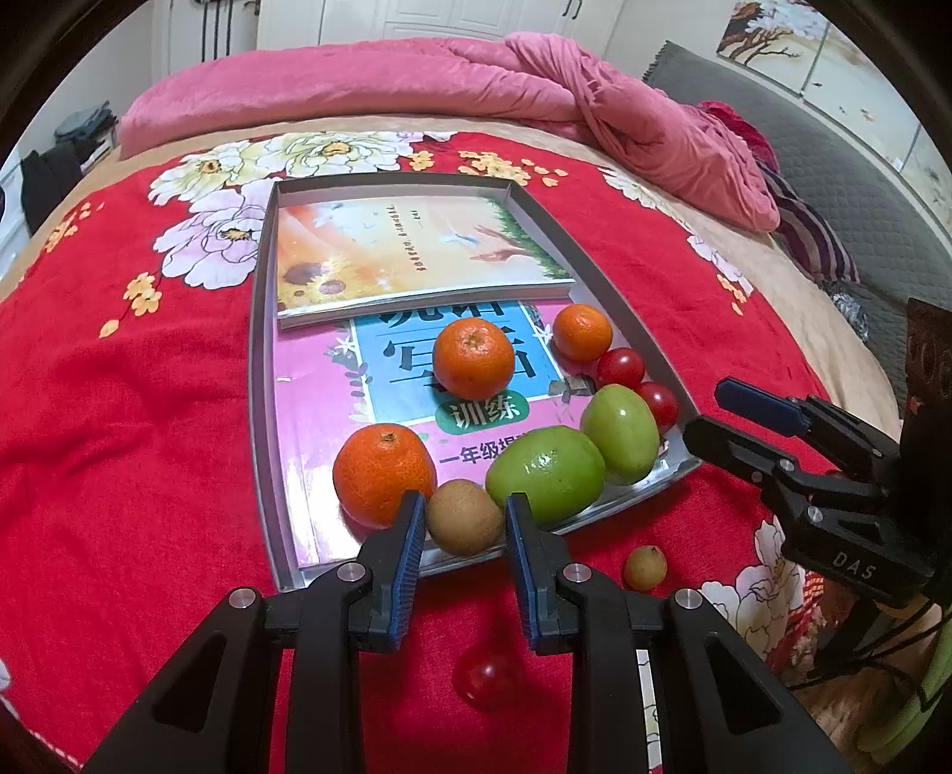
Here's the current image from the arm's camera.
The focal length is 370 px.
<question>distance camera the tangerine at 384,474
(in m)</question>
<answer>Approximately 0.123 metres.</answer>
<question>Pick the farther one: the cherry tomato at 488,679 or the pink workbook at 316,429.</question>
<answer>The pink workbook is further away.</answer>
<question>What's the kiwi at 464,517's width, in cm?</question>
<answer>Looks like 2.4 centimetres.</answer>
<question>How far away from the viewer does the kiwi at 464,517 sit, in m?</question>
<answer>The camera is 0.112 metres from the kiwi at 464,517.</answer>
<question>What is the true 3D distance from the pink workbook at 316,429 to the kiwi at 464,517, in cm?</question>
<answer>9.2 centimetres or so.</answer>
